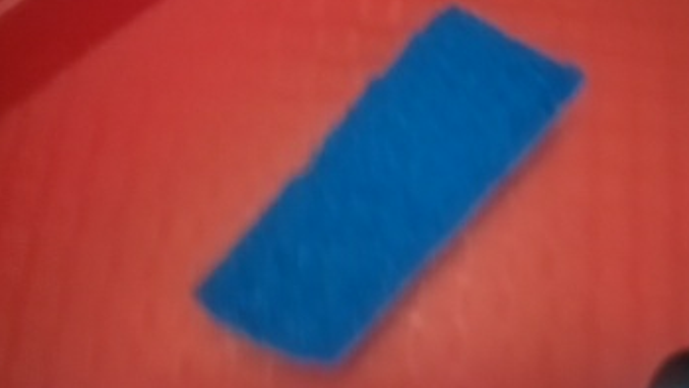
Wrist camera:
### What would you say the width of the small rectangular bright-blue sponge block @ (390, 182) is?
2.9 centimeters

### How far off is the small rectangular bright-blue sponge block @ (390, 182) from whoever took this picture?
11.7 centimeters

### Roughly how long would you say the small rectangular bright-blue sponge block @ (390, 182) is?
7.2 centimeters

